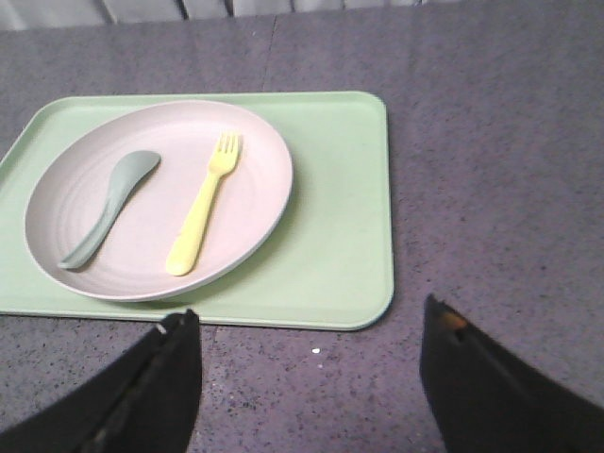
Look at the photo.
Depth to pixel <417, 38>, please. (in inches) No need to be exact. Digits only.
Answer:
22
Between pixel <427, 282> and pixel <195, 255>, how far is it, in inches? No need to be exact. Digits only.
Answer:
7
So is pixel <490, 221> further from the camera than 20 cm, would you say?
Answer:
yes
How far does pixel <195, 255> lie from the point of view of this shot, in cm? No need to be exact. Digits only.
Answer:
37
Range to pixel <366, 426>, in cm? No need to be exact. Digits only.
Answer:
29
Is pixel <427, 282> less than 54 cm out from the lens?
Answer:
yes
